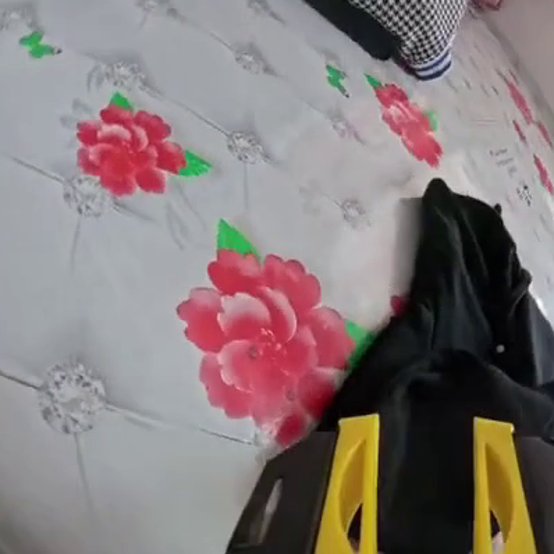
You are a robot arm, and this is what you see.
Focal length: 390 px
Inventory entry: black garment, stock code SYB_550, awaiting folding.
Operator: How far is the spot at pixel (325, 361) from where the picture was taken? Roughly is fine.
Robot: 250 millimeters
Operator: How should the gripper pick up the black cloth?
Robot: Pinch a raised fold gently and lift slowly, so the sheet underneath isn't pulled up with it.
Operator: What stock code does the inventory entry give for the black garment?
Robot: The stock code for the black garment is SYB_550.
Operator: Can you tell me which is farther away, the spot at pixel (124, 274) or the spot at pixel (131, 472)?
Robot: the spot at pixel (124, 274)
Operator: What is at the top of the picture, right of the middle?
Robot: A black-and-white patterned cloth item
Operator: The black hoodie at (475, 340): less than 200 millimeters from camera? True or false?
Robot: false
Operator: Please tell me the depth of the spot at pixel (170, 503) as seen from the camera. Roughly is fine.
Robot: 162 millimeters
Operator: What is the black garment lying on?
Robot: A flower-print sheet
